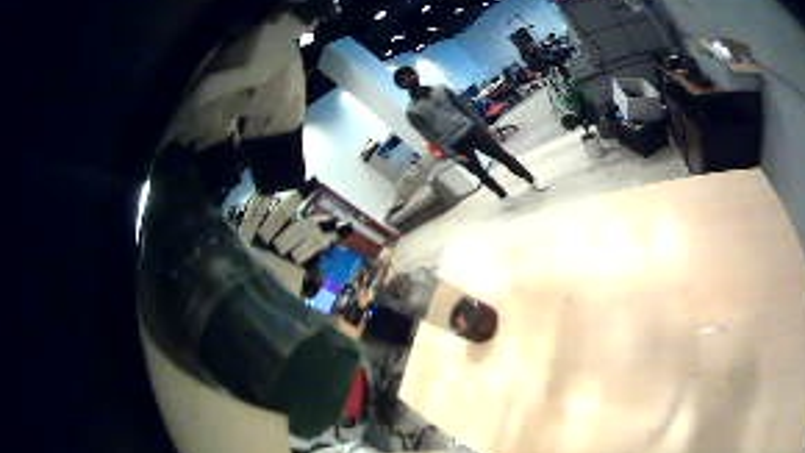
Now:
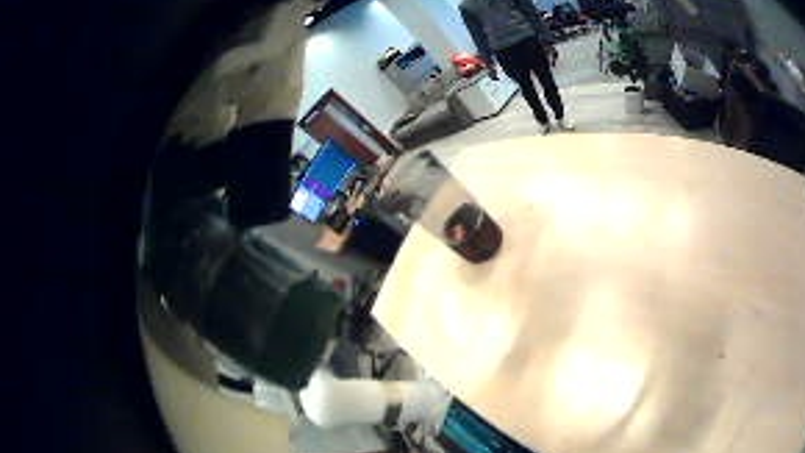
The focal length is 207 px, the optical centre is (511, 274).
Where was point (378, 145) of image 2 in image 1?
[376, 233]
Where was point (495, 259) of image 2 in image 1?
[495, 337]
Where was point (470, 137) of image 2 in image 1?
[458, 214]
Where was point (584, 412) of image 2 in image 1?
[588, 448]
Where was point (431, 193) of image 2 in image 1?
[434, 301]
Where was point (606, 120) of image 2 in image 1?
[573, 172]
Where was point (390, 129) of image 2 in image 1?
[384, 216]
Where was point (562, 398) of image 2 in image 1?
[568, 441]
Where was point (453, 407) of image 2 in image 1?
out of view
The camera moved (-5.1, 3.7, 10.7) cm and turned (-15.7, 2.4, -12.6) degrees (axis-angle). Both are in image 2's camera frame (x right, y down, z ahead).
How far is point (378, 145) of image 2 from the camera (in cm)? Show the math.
Same point in image 1: (376, 233)
Lens distortion: too large to triangulate
Estimated depth: about 322.5 cm
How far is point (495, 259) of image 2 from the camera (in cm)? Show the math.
Same point in image 1: (495, 337)
Lens distortion: small
Corrected for the turn = (495, 337) rotated by (15.7, -2.4, 12.6) degrees = (480, 273)
Disparity in x = 480 - 495 = -15 px
Pixels from centre = 480 - 511 = -31 px
Depth = (focal length * move right - pixels from centre * move ahead) / disparity = (207 * (-5.1) - (-31) * 10.7) / (-15) = (-1055.7 - (-331.7)) / (-15) = -724 / (-15) = 48.3 cm
